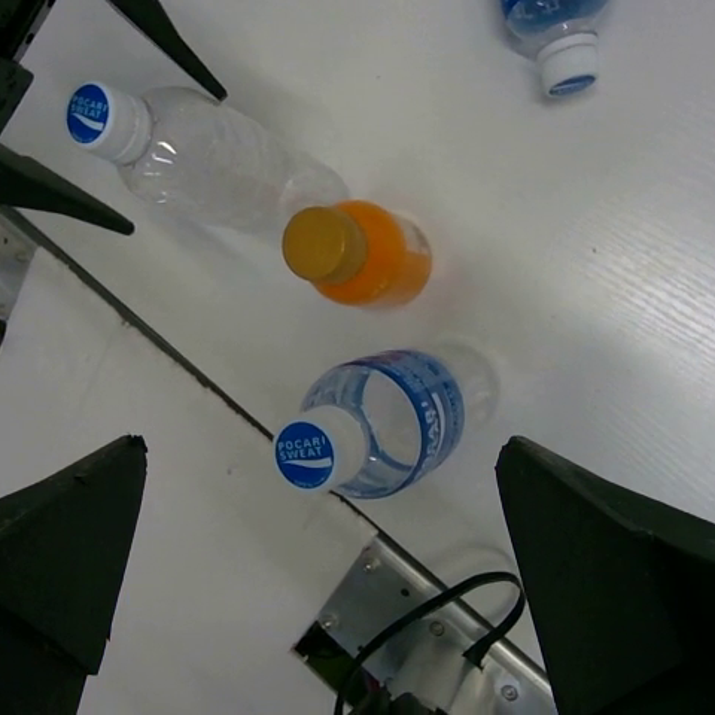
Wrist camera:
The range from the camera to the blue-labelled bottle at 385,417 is 23.9 cm.
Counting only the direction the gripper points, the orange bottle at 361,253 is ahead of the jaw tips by 16.8 cm.
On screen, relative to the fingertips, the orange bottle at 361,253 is higher.
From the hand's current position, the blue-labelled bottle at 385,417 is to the right.
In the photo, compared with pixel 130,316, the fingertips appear lower.
